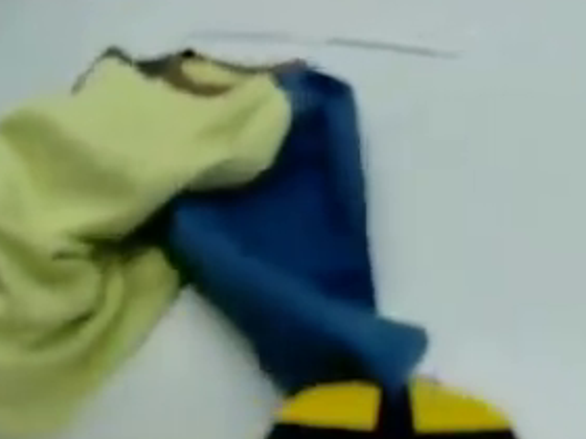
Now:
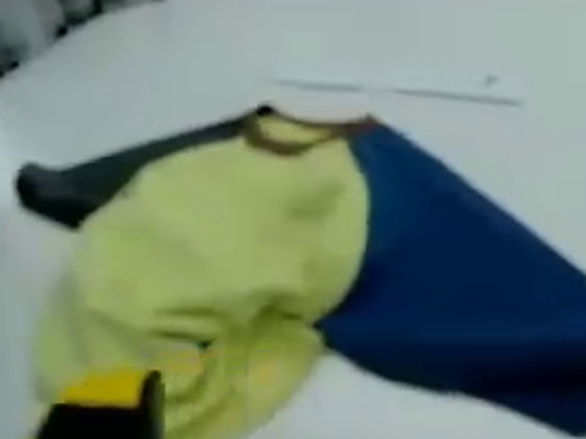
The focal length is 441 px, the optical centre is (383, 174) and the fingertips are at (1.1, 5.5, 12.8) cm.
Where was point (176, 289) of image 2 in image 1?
[77, 202]
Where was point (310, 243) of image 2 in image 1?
[224, 161]
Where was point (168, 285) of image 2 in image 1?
[69, 198]
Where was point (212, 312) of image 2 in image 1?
[107, 224]
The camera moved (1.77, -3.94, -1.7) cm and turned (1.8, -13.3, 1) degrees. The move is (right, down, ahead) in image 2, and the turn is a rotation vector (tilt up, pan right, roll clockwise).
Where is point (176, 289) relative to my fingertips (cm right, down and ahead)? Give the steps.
Same point in image 1: (77, 202)
Lens distortion: too large to triangulate
Depth ≈ 21.9 cm
Right of the camera ≈ -11.4 cm
Down from the camera ≈ 6.4 cm
Offset = (right, down, depth) − fingertips = (-11.4, 6.4, 21.9) − (1.1, 5.5, 12.8) = (-12.5, 0.9, 9.1) cm
Between the fingers? no
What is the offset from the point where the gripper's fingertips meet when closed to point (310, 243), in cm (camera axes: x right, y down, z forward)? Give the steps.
Same point in image 1: (224, 161)
Lens distortion: small
Without the rotation = (224, 161) rotated by (-1.8, 13.3, -1) degrees = (333, 177)
Parallax in y = 177 − 243 = -66 px
Pixels from centre = 177 − 174 = 3 px
Depth = (focal length × move down − pixels from centre × move ahead) ÷ parallax = (441 × (-3.94) − 3 × (-1.7)) ÷ (-66) = (-1737.54 − (-5.1)) ÷ (-66) = -1732.44 ÷ (-66) = 26.2 cm
Right of the camera = (x − centre x) × depth ÷ focal length = (310 − 383) × 26.2 ÷ 441 = -4.3 cm
Down from the camera = (y − centre y) × depth ÷ focal length = (243 − 174) × 26.2 ÷ 441 = 4.1 cm
Offset = (right, down, depth) − fingertips = (-4.3, 4.1, 26.2) − (1.1, 5.5, 12.8) = (-5.4, -1.4, 13.4) cm
Between the fingers? no
